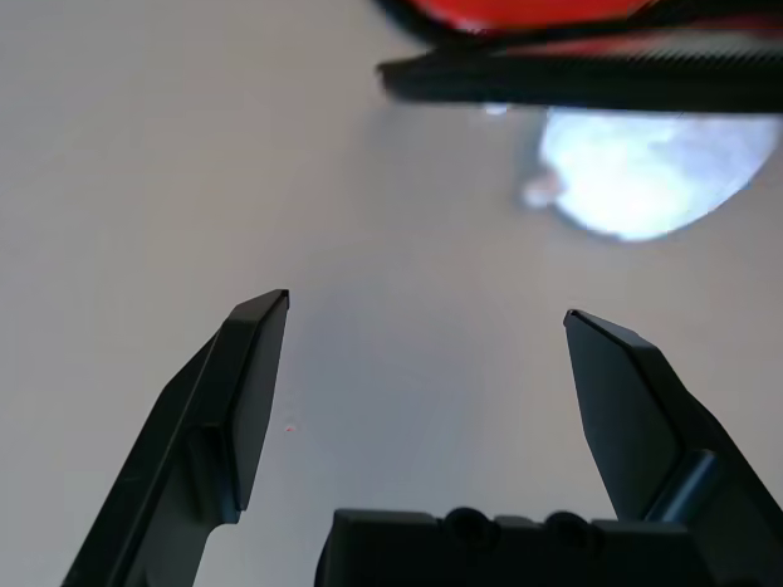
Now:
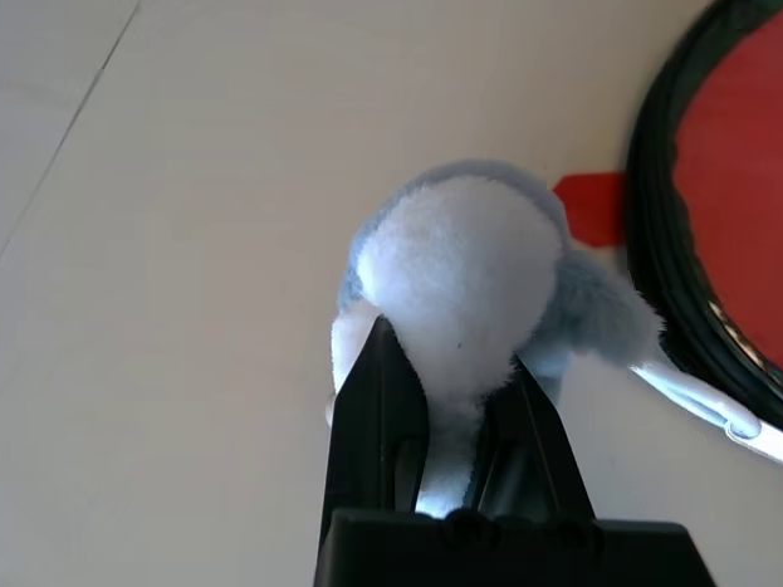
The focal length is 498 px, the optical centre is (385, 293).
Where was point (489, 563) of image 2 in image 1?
on the gripper
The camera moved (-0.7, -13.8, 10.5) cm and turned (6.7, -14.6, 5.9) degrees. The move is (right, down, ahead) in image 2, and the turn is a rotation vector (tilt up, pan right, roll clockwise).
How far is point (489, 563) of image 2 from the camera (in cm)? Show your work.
Match in image 1: it moves with the camera, so can't triangulate
Estimated depth ≈ 5.6 cm
